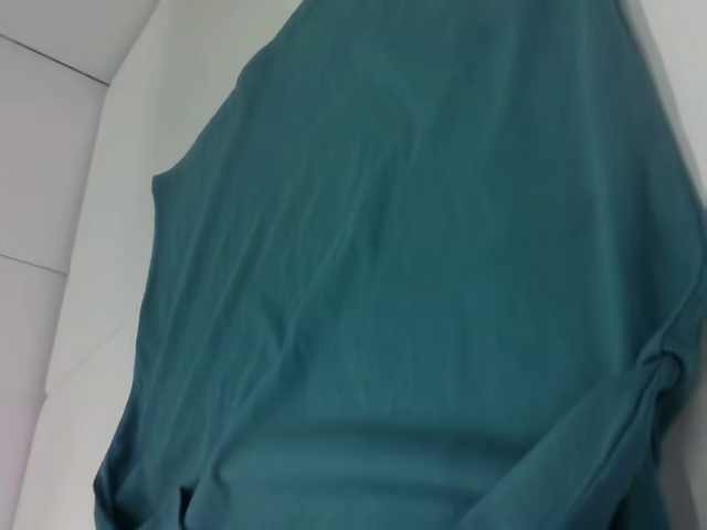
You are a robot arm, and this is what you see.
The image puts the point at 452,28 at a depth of 370 mm.
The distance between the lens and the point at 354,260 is 378 mm.
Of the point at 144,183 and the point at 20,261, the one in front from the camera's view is the point at 144,183.
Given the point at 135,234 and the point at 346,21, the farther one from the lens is the point at 135,234.
